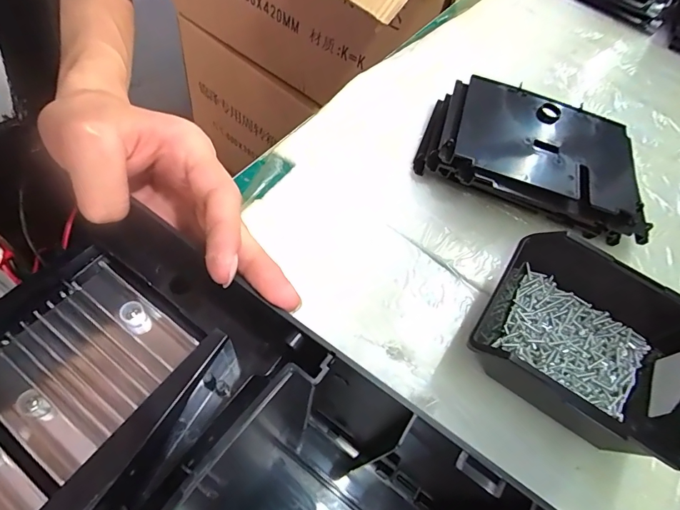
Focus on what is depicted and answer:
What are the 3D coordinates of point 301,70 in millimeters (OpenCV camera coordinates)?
(-77, -366, 816)

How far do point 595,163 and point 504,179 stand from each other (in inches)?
4.88

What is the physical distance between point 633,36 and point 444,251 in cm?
54.8

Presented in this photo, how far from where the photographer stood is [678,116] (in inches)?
19.98

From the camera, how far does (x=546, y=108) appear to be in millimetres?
404

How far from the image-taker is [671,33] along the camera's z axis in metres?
0.605

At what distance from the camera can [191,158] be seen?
0.183m

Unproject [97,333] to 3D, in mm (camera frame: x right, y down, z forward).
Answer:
(-115, 37, 195)

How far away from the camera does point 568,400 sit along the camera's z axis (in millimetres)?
243

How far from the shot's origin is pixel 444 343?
0.316 meters

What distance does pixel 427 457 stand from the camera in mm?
238

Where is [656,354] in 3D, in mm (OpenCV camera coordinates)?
(233, 74, 304)

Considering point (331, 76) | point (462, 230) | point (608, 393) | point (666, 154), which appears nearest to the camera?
point (608, 393)

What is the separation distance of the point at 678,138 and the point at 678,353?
1.096 feet

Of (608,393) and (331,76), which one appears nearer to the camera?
(608,393)

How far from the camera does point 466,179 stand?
359 millimetres

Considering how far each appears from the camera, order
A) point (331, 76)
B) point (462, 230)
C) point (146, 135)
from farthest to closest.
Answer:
point (331, 76) → point (462, 230) → point (146, 135)

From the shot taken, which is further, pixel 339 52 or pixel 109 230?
pixel 339 52

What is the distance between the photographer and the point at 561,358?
0.301 metres

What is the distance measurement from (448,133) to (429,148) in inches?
0.88

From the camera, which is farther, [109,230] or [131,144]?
[109,230]

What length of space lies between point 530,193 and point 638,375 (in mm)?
160

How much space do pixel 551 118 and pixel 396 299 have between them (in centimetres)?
24.1
